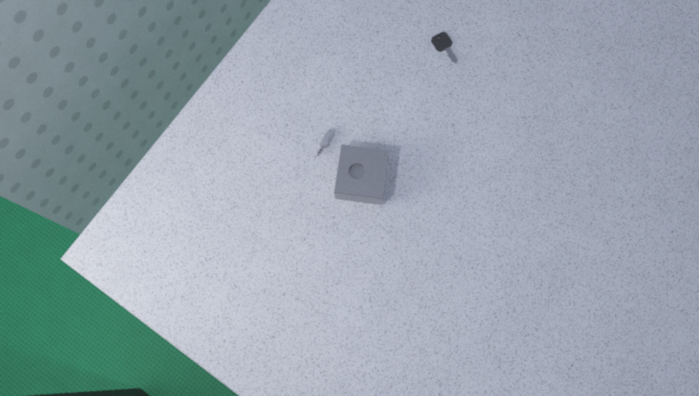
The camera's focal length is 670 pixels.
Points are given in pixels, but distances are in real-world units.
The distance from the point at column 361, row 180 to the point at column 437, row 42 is 22 centimeters.
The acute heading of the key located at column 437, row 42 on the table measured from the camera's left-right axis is 61 degrees.
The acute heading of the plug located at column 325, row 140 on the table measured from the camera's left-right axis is 62 degrees.
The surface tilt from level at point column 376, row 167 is 0 degrees.
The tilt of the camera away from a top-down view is 15 degrees.
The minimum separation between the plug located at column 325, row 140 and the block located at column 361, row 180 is 2 centimeters.
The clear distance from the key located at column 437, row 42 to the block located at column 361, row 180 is 16 centimeters.
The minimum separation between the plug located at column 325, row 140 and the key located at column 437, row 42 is 18 centimeters.
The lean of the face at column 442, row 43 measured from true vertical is 90 degrees.
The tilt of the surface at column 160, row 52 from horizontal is 90 degrees.
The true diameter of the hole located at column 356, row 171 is 2 centimeters.
